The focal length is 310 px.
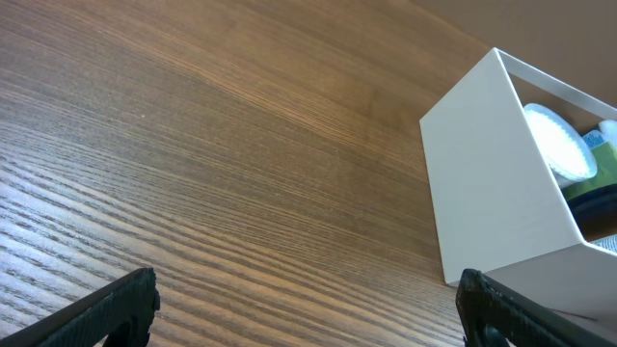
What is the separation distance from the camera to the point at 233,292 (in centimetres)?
18.7

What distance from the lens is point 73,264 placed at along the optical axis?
6.43 inches

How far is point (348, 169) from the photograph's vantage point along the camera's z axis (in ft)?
0.897

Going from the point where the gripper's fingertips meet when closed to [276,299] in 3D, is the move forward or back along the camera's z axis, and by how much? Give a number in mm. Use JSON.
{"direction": "forward", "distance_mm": 99}

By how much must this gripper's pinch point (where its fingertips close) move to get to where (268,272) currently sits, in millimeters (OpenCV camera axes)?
(-25, 29, 106)

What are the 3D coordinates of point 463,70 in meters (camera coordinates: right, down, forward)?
(0.231, -0.155, 0.467)

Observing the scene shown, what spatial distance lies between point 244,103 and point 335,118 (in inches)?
3.44

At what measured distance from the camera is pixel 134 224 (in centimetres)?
18.5

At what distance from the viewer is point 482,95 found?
0.882ft

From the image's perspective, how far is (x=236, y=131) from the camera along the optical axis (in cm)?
24.9

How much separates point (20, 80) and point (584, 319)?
0.488 m

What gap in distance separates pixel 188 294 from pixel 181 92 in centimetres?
15.5

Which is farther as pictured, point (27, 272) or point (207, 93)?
point (207, 93)

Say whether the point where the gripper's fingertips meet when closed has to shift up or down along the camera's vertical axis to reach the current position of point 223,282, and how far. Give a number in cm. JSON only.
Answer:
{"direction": "down", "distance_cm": 3.1}

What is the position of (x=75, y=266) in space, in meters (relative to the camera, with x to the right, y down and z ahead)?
(-0.123, 0.049, 0.163)

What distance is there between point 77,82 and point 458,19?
0.571 metres

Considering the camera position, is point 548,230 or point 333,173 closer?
point 548,230

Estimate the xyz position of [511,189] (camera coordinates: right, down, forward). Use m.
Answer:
(0.141, 0.011, 0.216)

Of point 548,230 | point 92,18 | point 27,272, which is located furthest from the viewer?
point 92,18

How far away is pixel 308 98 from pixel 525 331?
0.262 metres

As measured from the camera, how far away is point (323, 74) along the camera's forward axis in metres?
0.330

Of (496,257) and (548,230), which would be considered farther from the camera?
(496,257)

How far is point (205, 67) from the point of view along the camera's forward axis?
271 millimetres

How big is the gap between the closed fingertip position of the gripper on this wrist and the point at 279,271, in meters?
0.114

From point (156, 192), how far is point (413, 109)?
28.4cm

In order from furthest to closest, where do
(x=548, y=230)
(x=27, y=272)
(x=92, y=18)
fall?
(x=92, y=18) > (x=548, y=230) > (x=27, y=272)

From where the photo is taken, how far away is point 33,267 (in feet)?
0.513
